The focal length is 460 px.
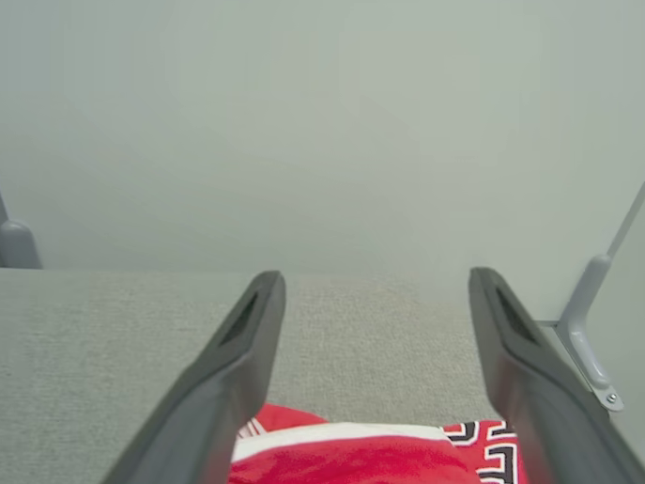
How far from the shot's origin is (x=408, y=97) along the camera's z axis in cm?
64.4

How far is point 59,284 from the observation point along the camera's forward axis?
394 mm

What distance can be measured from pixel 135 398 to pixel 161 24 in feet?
1.49

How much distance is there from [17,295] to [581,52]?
2.391 feet

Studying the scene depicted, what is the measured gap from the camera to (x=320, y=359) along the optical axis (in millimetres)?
354

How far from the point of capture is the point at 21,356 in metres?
0.32

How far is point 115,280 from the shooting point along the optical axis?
406 millimetres

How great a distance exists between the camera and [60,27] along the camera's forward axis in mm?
561

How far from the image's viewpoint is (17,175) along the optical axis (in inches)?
25.90

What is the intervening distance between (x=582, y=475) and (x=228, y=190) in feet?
2.20

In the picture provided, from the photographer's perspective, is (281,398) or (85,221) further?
(85,221)

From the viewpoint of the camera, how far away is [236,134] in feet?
2.14

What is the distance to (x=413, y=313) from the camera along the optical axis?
416 millimetres

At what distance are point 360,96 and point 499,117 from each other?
0.708ft

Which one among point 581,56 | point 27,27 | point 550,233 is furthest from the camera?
point 550,233

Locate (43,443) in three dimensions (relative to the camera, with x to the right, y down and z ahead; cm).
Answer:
(-16.0, 11.5, 27.1)

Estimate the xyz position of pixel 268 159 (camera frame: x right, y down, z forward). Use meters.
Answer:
(-0.077, -0.119, 0.678)

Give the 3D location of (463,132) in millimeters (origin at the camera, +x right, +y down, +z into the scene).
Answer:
(211, -165, 681)

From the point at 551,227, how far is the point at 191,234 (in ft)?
2.02

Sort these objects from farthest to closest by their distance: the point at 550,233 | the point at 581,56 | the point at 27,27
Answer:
the point at 550,233
the point at 581,56
the point at 27,27

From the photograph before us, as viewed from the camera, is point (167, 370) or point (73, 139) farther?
point (73, 139)

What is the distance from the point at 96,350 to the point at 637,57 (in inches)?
30.39

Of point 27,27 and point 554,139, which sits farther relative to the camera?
point 554,139
